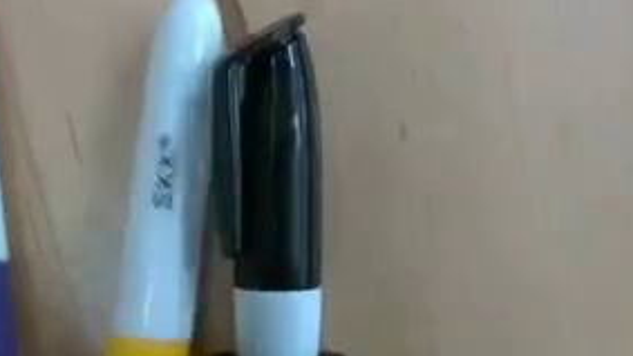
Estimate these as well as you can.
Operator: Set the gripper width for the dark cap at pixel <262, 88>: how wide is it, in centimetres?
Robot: 1.4 centimetres
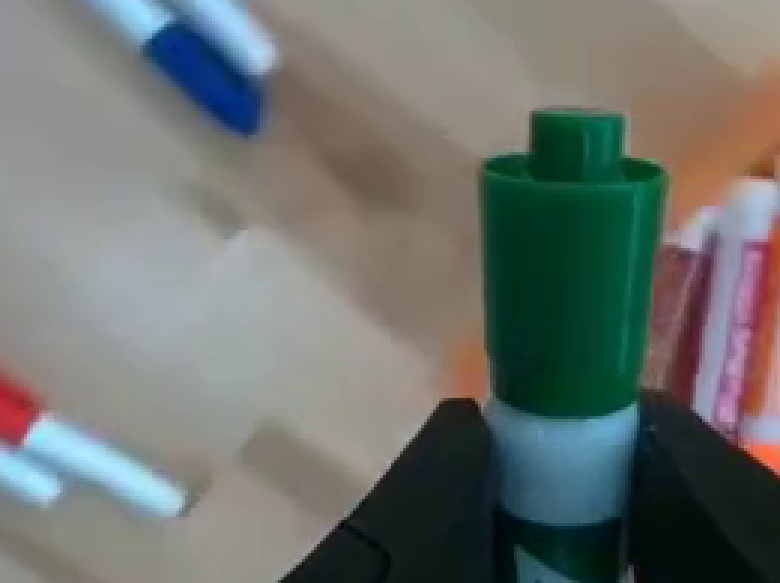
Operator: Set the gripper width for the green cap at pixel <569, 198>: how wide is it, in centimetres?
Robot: 1.6 centimetres
